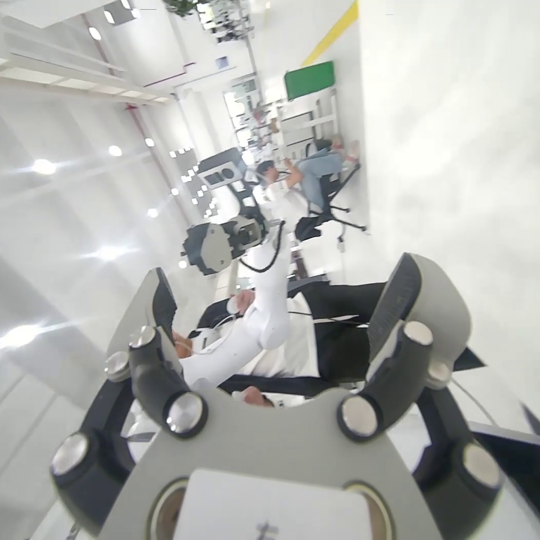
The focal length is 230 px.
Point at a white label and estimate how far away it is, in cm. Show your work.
Position in the image: (224, 505)
Edges: (182, 504), (366, 504)
Span in pixels = 366 - 182 = 184 px
Physical span ≈ 3.6 cm
Depth = focal length × physical span / span in pixels = 230 × 3.6 / 184 = 4.5 cm
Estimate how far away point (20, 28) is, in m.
3.649
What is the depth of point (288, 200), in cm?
234.2
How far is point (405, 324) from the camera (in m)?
0.075
